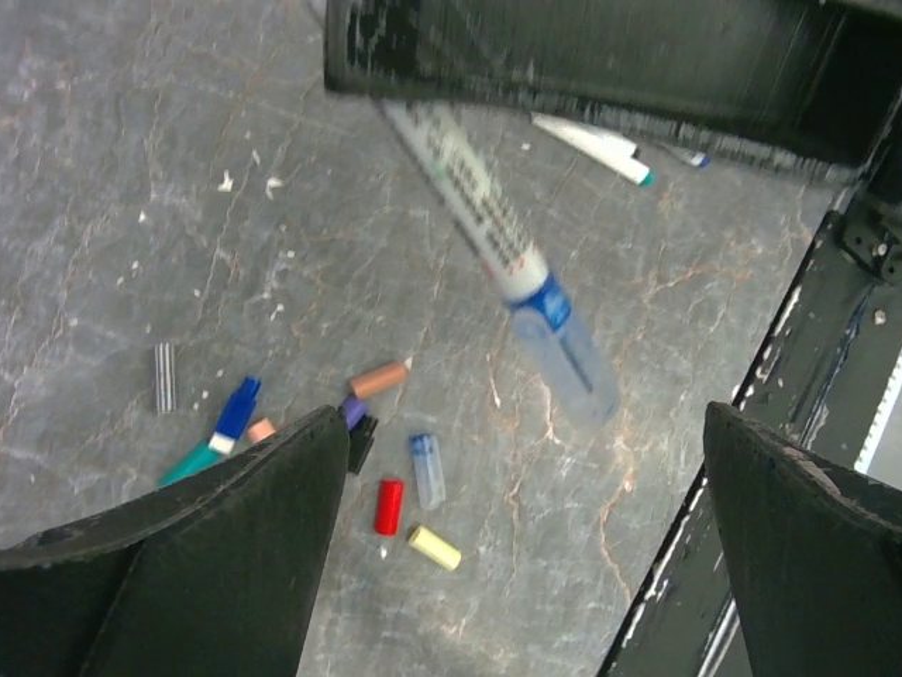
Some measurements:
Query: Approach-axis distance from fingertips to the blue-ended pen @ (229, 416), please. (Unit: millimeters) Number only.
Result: 93
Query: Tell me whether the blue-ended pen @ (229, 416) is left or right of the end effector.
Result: left
